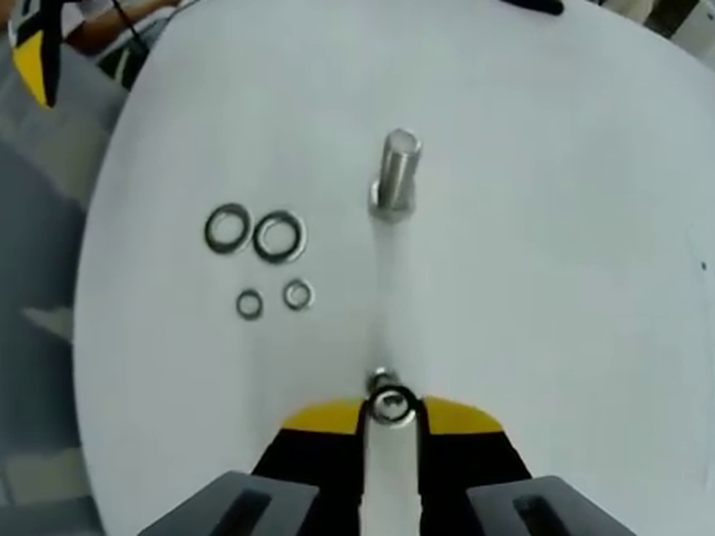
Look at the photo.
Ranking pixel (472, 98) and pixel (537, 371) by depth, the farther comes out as pixel (472, 98).
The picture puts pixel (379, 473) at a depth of 17 centimetres.
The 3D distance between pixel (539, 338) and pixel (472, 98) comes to 20 centimetres.
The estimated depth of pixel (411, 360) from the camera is 19 centimetres.
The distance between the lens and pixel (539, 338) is 19 centimetres.
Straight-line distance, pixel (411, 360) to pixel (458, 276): 6 centimetres.
